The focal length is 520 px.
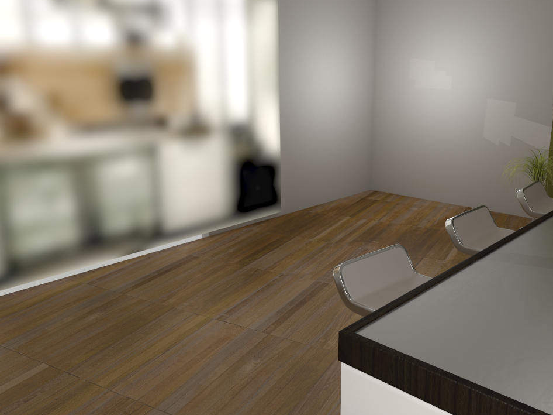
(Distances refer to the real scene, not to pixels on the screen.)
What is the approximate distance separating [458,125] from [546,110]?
37.0 inches

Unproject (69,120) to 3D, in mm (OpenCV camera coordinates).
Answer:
(-1540, -645, 3870)

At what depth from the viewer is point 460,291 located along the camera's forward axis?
3.28ft

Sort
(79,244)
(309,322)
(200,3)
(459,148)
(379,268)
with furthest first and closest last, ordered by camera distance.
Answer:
(459,148)
(200,3)
(79,244)
(309,322)
(379,268)

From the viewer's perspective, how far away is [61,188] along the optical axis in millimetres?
3915

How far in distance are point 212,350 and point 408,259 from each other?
1.39 metres

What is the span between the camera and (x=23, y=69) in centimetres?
358

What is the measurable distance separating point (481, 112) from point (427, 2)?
4.55 ft

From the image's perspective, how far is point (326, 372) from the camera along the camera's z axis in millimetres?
2742

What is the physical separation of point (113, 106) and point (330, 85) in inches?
107

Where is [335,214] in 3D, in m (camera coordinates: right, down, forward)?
(0.65, 0.08, 5.70)

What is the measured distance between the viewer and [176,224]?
4.72 meters

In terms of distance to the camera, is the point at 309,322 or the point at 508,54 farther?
the point at 508,54

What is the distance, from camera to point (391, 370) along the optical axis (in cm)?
78

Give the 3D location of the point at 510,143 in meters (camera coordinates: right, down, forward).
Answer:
(2.47, -0.67, 5.45)

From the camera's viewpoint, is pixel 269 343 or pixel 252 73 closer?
pixel 269 343

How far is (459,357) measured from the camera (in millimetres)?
773

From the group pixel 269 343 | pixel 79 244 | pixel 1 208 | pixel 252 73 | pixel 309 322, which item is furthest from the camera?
pixel 252 73

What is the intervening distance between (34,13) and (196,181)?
1.89 meters

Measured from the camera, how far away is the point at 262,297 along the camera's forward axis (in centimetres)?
366

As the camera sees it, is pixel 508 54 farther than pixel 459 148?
No

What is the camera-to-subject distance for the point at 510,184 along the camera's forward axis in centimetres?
553

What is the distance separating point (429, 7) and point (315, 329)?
4.23 meters
